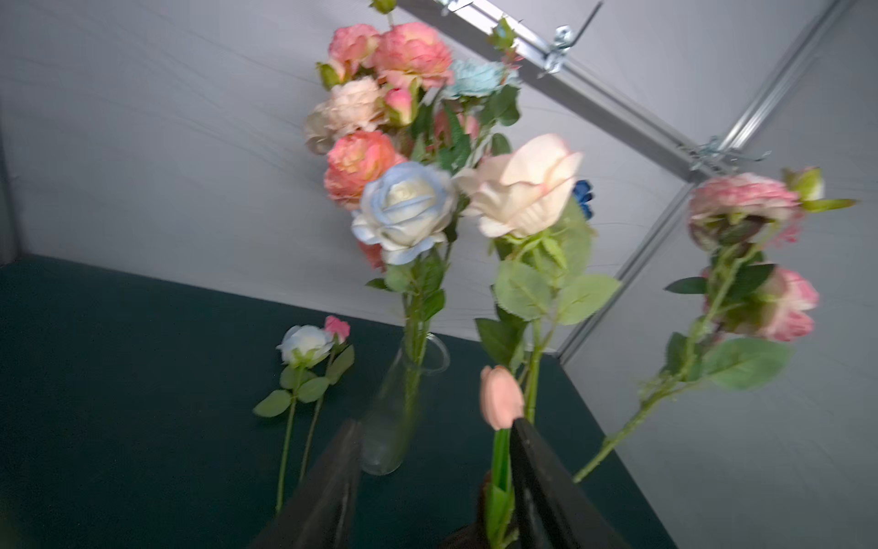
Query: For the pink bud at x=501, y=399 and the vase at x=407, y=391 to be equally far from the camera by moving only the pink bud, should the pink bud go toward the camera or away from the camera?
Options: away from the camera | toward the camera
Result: away from the camera
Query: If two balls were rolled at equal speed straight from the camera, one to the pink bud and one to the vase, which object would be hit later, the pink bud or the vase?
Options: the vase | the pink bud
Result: the vase
